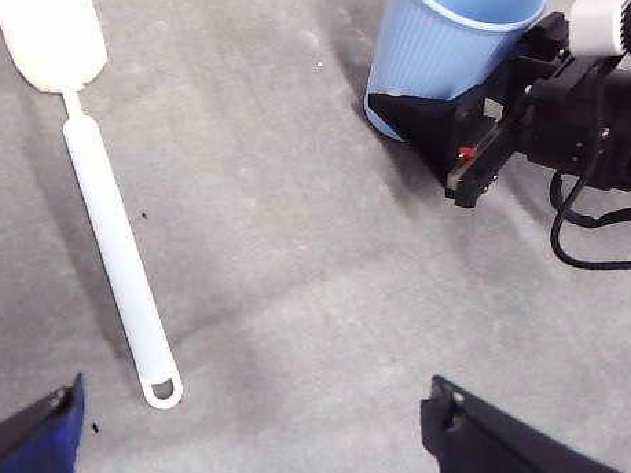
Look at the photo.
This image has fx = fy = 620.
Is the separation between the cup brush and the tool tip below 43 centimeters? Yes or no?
Yes

